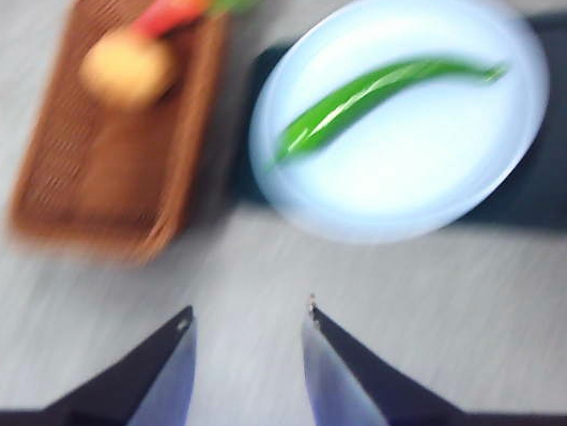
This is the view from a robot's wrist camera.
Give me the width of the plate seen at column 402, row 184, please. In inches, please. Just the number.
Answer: 9
